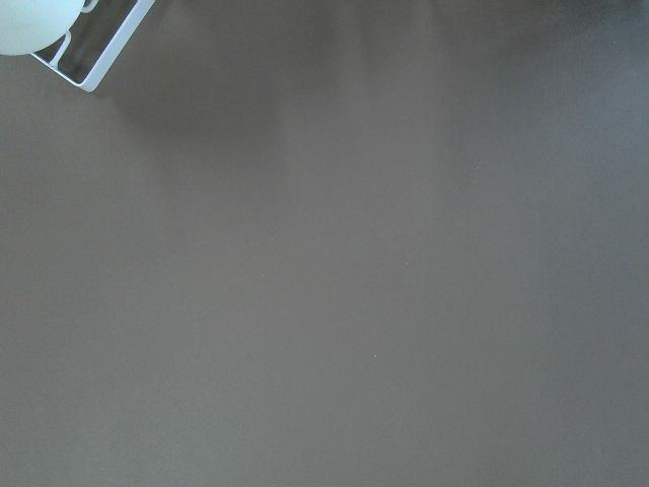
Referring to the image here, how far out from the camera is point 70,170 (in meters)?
0.318

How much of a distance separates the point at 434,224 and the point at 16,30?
25.6 cm

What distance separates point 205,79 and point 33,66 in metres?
0.117

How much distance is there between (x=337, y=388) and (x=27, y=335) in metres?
0.215

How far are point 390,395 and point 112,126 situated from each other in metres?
0.261

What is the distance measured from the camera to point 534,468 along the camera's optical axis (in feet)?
1.049

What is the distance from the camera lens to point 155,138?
317mm

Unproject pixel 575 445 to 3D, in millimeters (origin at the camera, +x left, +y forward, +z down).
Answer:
(-170, 318, 135)

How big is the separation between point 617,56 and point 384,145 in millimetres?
163

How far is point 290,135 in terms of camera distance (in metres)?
0.315

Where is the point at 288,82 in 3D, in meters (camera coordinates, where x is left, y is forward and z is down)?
(0.024, 0.314, -0.109)

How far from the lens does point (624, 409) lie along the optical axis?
317mm

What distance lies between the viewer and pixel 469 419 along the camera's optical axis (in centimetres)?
31.9

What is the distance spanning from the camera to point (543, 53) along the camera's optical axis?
1.016 ft

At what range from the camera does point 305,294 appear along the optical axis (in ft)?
1.046

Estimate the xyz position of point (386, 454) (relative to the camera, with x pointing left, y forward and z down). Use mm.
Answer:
(-42, 321, 142)

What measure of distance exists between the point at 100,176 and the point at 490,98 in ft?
0.870

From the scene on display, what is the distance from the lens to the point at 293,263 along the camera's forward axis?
0.318 m
